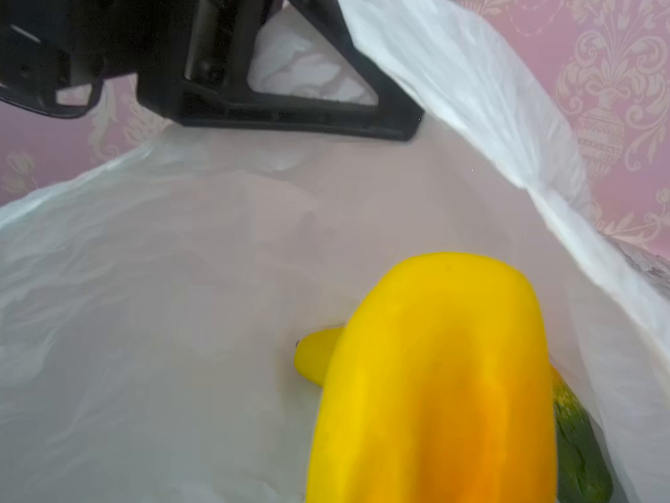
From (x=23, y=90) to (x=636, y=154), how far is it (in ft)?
2.10

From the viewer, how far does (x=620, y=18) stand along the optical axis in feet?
1.68

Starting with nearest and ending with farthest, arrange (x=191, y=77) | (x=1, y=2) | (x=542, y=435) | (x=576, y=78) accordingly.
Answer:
(x=542, y=435) < (x=1, y=2) < (x=191, y=77) < (x=576, y=78)

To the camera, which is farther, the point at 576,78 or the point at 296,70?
the point at 576,78

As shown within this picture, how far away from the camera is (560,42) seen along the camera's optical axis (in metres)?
0.59

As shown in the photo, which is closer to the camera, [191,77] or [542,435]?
[542,435]

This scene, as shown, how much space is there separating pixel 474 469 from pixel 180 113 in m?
0.14

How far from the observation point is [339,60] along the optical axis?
0.15 metres

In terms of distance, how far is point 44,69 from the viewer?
0.434 feet

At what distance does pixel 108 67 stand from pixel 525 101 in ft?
0.39

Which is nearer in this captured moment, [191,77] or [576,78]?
[191,77]

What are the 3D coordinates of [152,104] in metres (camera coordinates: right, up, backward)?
(-0.054, 0.043, -0.155)

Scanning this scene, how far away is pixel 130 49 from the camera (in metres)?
0.14

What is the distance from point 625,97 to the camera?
20.89 inches

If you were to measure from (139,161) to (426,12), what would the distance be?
0.11 metres

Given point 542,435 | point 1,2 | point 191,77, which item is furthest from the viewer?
point 191,77

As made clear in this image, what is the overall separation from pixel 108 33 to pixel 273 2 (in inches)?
1.83

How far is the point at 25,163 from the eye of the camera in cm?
57.0

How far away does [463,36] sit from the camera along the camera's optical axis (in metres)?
0.12

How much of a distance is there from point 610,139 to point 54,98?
639mm

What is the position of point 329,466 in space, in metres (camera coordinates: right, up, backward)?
(0.000, -0.030, -0.067)

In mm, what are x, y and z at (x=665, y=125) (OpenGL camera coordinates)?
(421, 152, -496)

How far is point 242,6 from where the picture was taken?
0.14m
